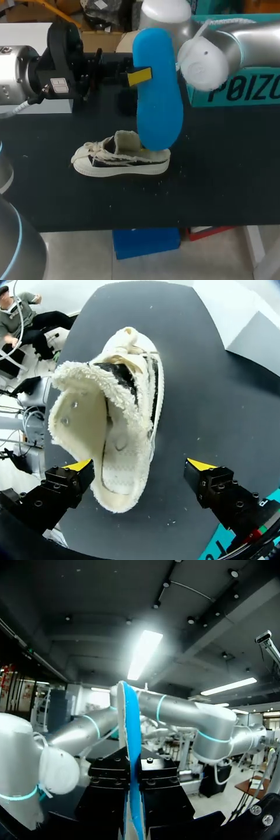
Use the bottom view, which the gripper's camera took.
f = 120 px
Input: is the ceiling strip lamp at (143, 654) further away than 10 feet from cam
(yes/no)
Output: No
Input: Quick one: pixel (176, 607) or pixel (86, 684), which is farther out from the camera?
Output: Pixel (86, 684)
Input: Compute the norm of the vector from the ceiling strip lamp at (143, 654) to pixel (176, 607).
Output: 3.7 feet
Input: Pixel (101, 606) to pixel (86, 684), how far?
Output: 11.6 feet
Input: Tell me the distance from the viewpoint to pixel (181, 658).
Output: 9.2 feet
Input: Give me the difference in range between pixel (105, 682) and pixel (60, 646), the first being farther.
Output: 6.1 feet
Input: Judging from the image, how far is pixel (181, 658) from pixel (105, 682)?
Output: 10.8 feet
